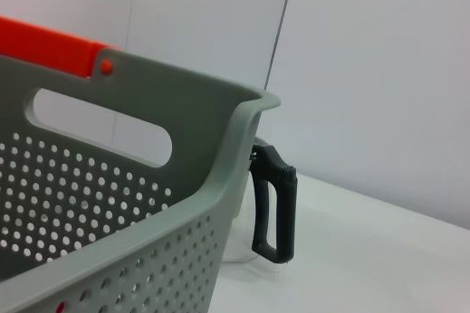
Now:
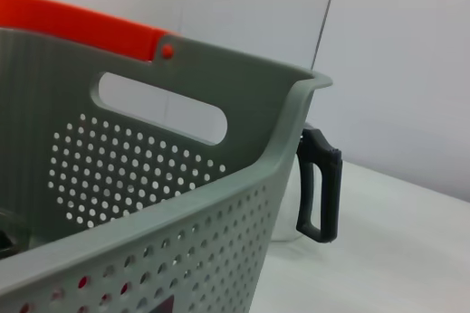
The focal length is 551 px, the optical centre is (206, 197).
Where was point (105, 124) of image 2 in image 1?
[41, 144]
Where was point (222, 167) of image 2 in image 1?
[167, 191]
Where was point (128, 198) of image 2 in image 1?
[67, 224]
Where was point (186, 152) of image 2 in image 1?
[129, 174]
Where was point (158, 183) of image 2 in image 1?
[100, 207]
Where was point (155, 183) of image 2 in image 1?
[96, 207]
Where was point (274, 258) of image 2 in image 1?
[229, 280]
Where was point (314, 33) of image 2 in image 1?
[269, 46]
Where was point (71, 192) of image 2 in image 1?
[6, 217]
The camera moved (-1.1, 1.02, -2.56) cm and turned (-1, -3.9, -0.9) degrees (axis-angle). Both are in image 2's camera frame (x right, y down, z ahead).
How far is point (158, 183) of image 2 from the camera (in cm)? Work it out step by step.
Match in image 1: (100, 207)
Lens distortion: small
With the camera's turn undone = (100, 207) rotated by (1, 3.9, 0.9) degrees = (138, 196)
Disparity in x = 138 − 158 = -20 px
Pixels from centre = 138 − 206 = -68 px
Depth = (focal length × move right − pixels from centre × move ahead) / disparity = (551 × (-1.1) − (-68) × (-2.56)) / (-20) = (-606.1 − 174.08) / (-20) = -780.18 / (-20) = 39.0 cm
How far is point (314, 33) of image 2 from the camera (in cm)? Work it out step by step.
Match in image 1: (269, 46)
Lens distortion: small
With the camera's turn undone = (269, 46) rotated by (1, 3.9, 0.9) degrees = (310, 35)
Disparity in x = 310 − 314 = -4 px, too small to triangulate
Estimated depth ≈ 88.0 cm
